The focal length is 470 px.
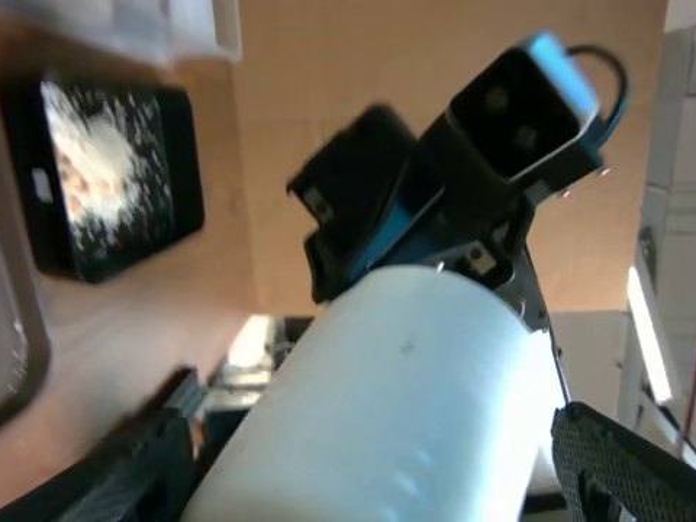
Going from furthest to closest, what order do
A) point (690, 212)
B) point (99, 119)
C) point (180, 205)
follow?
point (690, 212) > point (180, 205) > point (99, 119)

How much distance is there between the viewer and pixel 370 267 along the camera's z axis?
0.151m

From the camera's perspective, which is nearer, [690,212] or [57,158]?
[57,158]

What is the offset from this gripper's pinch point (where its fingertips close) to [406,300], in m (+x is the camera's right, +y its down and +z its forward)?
(0.011, -0.025, 0.015)

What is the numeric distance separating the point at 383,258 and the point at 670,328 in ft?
11.540

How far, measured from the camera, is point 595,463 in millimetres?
73

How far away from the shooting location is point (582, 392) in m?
3.559

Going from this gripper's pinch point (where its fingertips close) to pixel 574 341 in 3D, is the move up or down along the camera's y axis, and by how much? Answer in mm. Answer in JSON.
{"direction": "down", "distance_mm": 571}

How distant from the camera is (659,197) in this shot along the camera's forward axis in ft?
9.355

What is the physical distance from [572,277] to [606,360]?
10.005ft

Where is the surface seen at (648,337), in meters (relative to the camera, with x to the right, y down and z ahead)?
(1.896, 0.480, 2.868)

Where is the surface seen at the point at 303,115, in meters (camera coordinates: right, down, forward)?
(-0.082, -0.274, 0.891)

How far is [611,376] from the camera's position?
3501 millimetres

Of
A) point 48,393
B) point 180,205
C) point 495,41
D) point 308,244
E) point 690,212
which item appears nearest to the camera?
point 308,244

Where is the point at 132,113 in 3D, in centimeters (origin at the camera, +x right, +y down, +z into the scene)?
(-25.0, -17.1, 55.6)

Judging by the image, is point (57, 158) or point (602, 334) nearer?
point (57, 158)

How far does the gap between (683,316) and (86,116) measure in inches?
136.78

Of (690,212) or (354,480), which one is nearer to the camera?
(354,480)

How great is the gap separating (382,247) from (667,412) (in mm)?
3689

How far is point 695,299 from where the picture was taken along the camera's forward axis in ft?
9.437

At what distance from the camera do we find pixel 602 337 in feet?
11.239

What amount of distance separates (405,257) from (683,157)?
128.25 inches

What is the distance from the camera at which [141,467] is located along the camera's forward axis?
3.13 inches

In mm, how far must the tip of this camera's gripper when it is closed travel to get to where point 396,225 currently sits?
85

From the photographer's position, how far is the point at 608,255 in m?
0.903

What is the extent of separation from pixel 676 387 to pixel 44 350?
3.359 metres

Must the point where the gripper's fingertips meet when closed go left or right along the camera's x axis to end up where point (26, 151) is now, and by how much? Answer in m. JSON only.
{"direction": "left", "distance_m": 0.258}
